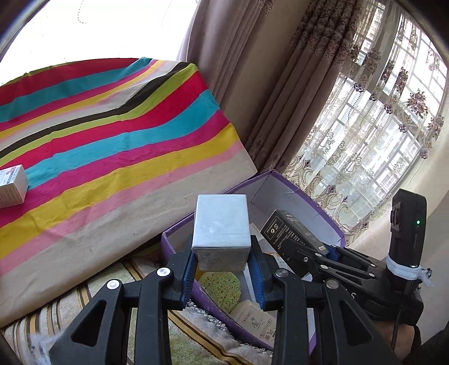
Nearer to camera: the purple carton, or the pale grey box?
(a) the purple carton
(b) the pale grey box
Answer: (b)
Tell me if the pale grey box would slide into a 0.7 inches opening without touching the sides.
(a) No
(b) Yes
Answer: (a)
